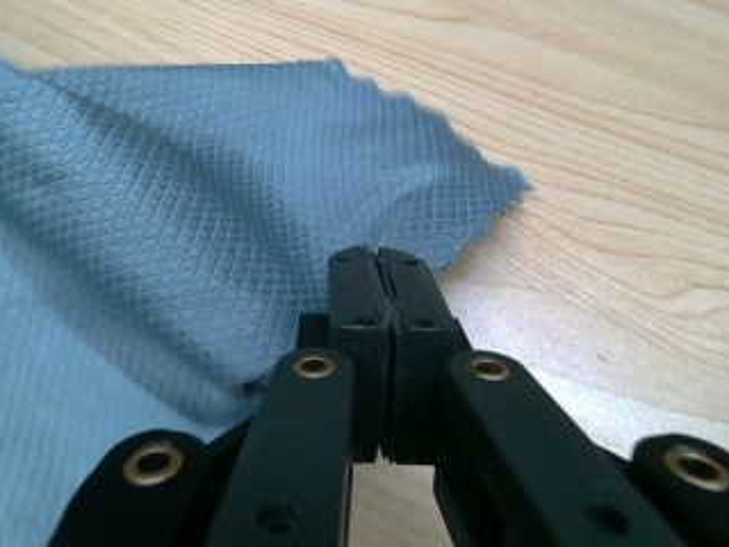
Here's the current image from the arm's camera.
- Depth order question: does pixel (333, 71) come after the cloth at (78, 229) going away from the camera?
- yes
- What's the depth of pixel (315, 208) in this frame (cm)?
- About 12.3cm from the camera.
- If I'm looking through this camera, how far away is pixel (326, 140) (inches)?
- Estimated at 5.5in.
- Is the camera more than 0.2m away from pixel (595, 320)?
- no
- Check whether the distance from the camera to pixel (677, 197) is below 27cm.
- yes
